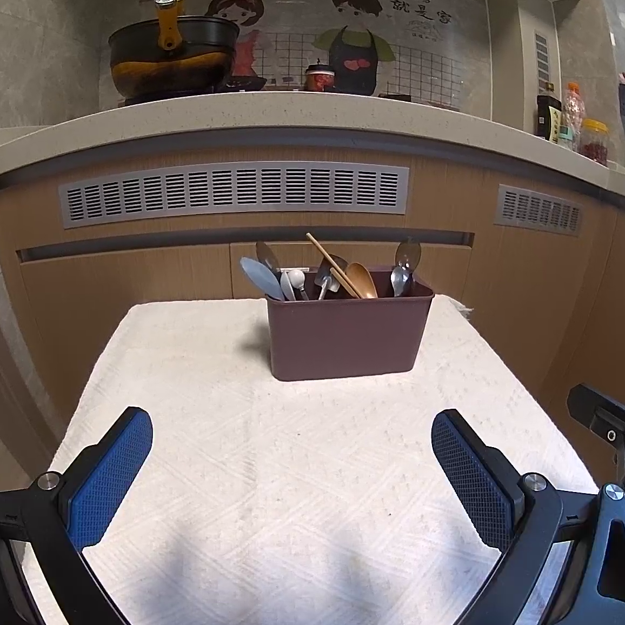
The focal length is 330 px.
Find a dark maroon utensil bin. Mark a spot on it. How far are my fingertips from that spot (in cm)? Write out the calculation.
Where the fingertips would meet: pixel (290, 397), depth ~ 13.1 cm
Dark maroon utensil bin: pixel (336, 337), depth ~ 35.3 cm
Ahead = object depth - fingertip depth = 35.3 - 13.1 = 22.2 cm
Right of the fingertips ~ 4.8 cm
Down from the fingertips ~ -0.7 cm
Distance = sqrt(ahead**2 + right**2 + down**2) = sqrt(22.2**2 + 4.8**2 + (-0.7)**2) = 22.7 cm
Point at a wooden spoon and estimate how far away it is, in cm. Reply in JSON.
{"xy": [357, 273], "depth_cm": 39.0}
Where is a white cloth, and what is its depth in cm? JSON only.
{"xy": [281, 512], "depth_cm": 23.3}
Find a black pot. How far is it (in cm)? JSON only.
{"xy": [200, 63], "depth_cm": 52.1}
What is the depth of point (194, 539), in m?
0.206
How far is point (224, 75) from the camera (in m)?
0.606
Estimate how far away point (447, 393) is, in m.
0.353
